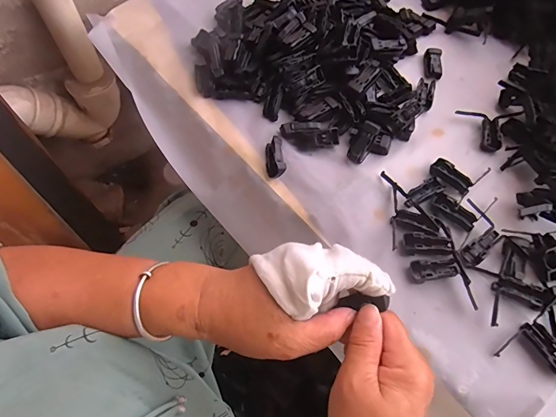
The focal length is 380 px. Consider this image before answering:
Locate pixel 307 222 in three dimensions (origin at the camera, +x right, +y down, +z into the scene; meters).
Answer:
(0.032, 0.014, 0.405)

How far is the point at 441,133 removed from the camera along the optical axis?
446 mm

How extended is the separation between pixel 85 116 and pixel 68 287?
520 mm

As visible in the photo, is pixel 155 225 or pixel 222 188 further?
pixel 155 225

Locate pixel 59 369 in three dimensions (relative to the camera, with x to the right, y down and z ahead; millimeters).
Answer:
(-130, 95, 230)

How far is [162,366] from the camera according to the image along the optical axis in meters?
0.32

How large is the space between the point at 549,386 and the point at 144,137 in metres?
0.90

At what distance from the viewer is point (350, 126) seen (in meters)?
0.44

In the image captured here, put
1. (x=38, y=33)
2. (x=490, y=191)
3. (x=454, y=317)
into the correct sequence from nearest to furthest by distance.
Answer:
(x=454, y=317)
(x=490, y=191)
(x=38, y=33)

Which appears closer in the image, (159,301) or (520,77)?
(159,301)

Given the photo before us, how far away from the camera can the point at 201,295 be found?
261 millimetres

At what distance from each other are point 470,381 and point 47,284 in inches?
13.59

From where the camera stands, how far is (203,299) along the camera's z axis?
259 millimetres

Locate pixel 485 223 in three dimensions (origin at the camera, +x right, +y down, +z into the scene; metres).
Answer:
(0.216, 0.015, 0.389)

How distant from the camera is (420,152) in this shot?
43.5cm

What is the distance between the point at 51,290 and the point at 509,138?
0.49 meters

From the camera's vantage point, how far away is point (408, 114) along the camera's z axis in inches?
17.00

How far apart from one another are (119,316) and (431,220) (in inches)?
11.87

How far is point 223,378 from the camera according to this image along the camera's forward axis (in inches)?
19.53

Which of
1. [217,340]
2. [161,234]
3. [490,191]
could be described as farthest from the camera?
[161,234]

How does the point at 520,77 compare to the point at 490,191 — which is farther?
the point at 520,77

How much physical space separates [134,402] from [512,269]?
1.139 ft

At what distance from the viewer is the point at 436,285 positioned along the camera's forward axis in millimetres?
368
